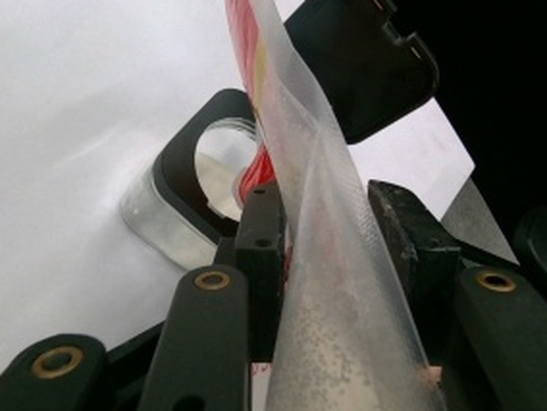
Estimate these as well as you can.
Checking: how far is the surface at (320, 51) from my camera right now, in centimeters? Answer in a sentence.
In this image, the depth of the surface at (320, 51) is roughly 20 cm.

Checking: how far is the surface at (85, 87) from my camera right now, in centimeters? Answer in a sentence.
In this image, the depth of the surface at (85, 87) is roughly 26 cm.

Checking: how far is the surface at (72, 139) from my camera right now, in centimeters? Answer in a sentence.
In this image, the depth of the surface at (72, 139) is roughly 25 cm.

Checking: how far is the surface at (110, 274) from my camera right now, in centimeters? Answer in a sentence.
In this image, the depth of the surface at (110, 274) is roughly 24 cm.

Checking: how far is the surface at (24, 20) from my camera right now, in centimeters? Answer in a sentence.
In this image, the depth of the surface at (24, 20) is roughly 25 cm.

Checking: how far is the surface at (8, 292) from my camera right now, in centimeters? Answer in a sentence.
In this image, the depth of the surface at (8, 292) is roughly 22 cm.

